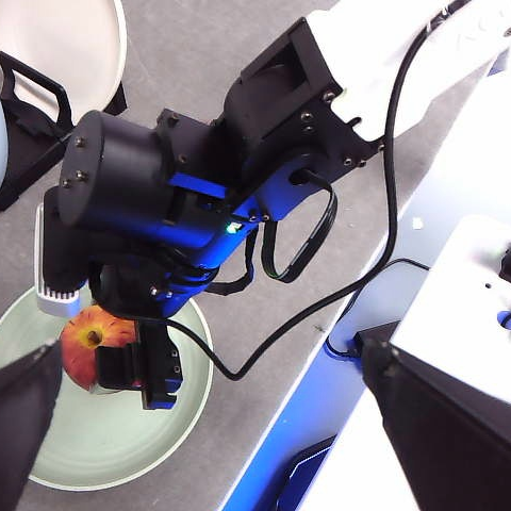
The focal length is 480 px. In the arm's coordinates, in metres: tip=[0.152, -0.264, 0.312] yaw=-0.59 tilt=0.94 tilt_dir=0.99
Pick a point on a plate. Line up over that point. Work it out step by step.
Plate: at (104, 441)
Going straight down, the gripper lands at: (220, 501)
Offset right in the image ≈ -0.097 m
Offset up in the image ≈ 0.044 m
Image right, in the arm's axes = (cos(yaw), sin(yaw)) = (cos(-0.59), sin(-0.59)) = (0.831, -0.556)
Image up, in the arm's axes = (-sin(yaw), cos(yaw)) = (0.556, 0.831)
Move = offset right × image right + offset up × image up = -0.097 × (0.831, -0.556) + 0.044 × (0.556, 0.831) = (-0.056, 0.090) m
Goal = tip + move = (0.152, -0.264) + (-0.056, 0.090) = (0.096, -0.174) m
Length of the move = √((-0.056)² + 0.090²) = 0.106 m
Lined up before the move (within 0.02 m)? 0.106 ≥ 0.02, so no
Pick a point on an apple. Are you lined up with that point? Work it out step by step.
Apple: at (93, 329)
Going straight down, the gripper lands at: (220, 501)
Offset right in the image ≈ -0.100 m
Offset up in the image ≈ 0.114 m
Image right, in the arm's axes = (cos(yaw), sin(yaw)) = (cos(-0.59), sin(-0.59)) = (0.831, -0.556)
Image up, in the arm's axes = (-sin(yaw), cos(yaw)) = (0.556, 0.831)
Move = offset right × image right + offset up × image up = -0.100 × (0.831, -0.556) + 0.114 × (0.556, 0.831) = (-0.020, 0.150) m
Goal = tip + move = (0.152, -0.264) + (-0.020, 0.150) = (0.132, -0.114) m
Length of the move = √((-0.020)² + 0.150²) = 0.151 m
Lined up (within 0.02 m)? 0.151 ≥ 0.02, so no
